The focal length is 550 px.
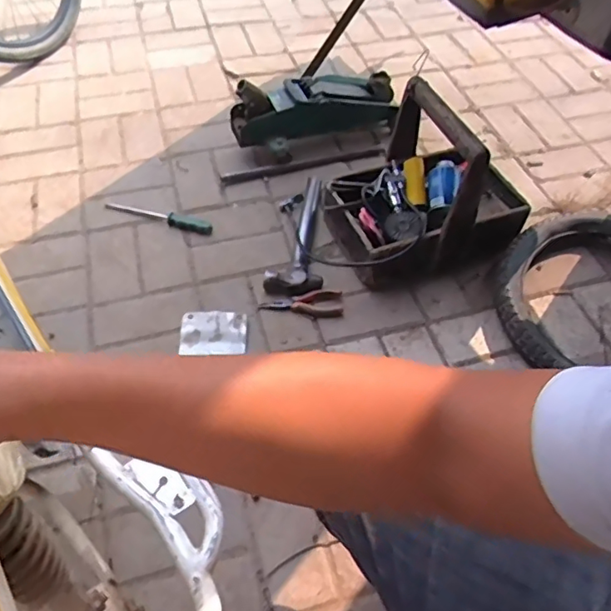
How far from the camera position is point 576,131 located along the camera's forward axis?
1.330 metres

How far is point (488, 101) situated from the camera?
1.358 m

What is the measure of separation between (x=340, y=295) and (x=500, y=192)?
38.0 centimetres

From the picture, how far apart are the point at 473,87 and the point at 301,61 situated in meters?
0.470

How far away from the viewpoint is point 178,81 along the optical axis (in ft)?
4.655

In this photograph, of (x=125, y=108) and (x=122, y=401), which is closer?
(x=122, y=401)

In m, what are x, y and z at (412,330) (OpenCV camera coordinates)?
(0.196, 0.046, 1.001)

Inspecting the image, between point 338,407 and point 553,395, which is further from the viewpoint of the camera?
point 338,407

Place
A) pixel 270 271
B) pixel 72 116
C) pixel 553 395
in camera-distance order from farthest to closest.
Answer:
pixel 72 116 → pixel 270 271 → pixel 553 395

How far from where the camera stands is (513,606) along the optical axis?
0.426 m

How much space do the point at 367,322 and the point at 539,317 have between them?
1.025ft

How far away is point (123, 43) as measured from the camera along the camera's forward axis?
1.503m

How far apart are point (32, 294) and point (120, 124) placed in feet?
1.666

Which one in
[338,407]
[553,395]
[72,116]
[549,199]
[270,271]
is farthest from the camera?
[72,116]

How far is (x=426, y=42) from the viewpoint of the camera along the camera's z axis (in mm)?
1459

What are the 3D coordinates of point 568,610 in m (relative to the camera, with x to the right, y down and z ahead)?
(0.203, 0.235, 0.421)

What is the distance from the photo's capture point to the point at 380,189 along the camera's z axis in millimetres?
1045

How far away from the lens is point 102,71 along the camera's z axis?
4.736ft

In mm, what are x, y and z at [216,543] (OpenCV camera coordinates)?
(-84, 223, 514)

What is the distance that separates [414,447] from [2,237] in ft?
3.414

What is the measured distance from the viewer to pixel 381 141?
1.271 meters

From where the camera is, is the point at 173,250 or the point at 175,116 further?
the point at 175,116

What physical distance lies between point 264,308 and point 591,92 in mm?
1024
